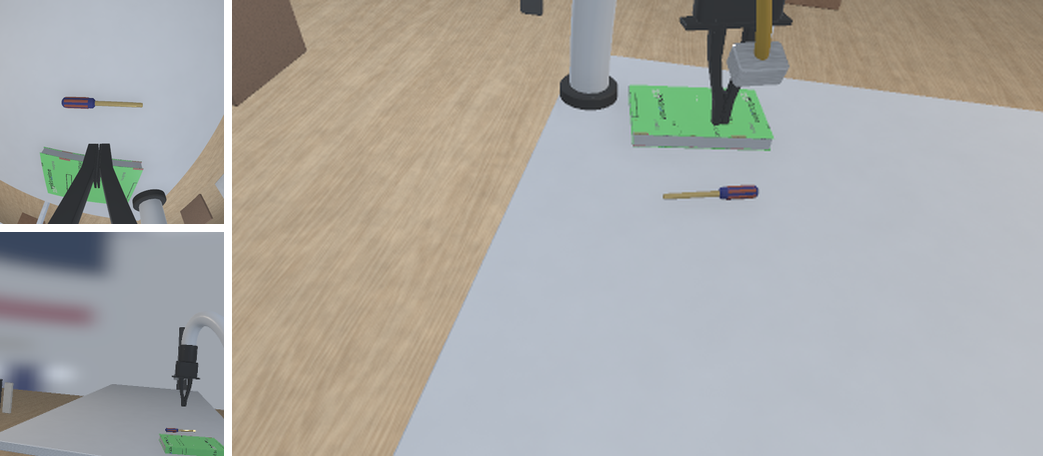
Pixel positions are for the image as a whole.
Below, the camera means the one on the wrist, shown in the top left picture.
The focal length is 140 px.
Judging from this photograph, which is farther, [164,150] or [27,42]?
[164,150]

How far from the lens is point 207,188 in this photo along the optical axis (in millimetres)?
1292

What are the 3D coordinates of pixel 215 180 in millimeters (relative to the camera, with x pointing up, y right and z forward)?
(-828, 1270, 1245)

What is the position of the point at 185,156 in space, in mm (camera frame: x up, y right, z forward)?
(-96, 160, 263)

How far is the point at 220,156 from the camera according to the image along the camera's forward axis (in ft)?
3.599

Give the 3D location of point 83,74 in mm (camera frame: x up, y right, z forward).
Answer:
(56, -42, 203)

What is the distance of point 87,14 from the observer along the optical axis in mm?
169

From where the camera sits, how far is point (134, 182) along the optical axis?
260mm

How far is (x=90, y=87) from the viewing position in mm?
210

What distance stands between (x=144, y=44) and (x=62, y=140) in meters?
0.217

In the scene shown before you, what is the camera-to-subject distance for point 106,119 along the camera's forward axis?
0.754 feet

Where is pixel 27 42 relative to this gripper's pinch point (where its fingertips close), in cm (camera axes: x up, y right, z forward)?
(14.6, -12.7, 5.9)

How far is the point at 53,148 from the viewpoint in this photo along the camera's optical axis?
0.253 metres

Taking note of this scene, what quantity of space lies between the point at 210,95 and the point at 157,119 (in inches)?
4.48

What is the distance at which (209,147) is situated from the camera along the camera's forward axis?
1045 millimetres

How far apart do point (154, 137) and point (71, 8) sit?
0.258m

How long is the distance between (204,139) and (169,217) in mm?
2075

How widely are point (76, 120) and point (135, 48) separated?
0.487 feet

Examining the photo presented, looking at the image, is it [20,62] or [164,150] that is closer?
[20,62]

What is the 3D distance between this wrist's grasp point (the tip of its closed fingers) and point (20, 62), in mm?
199

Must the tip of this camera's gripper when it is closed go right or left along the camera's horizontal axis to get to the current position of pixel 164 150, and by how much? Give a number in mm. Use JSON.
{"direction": "right", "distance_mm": 114}

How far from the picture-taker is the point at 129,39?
0.604 ft

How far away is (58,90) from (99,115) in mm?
78
